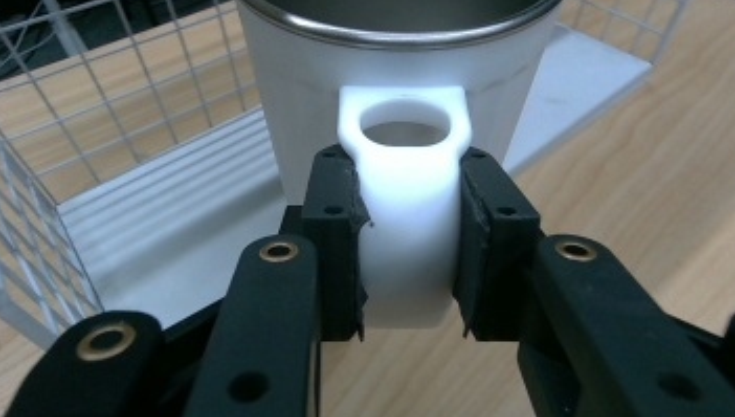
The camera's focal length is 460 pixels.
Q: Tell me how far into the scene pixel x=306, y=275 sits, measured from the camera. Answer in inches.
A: about 2.7 in
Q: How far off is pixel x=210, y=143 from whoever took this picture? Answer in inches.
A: about 11.3 in
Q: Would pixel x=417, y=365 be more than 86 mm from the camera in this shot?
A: yes
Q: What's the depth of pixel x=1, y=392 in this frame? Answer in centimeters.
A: about 20.7 cm
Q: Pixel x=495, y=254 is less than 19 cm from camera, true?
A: yes
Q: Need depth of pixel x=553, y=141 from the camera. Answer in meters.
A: about 0.287 m
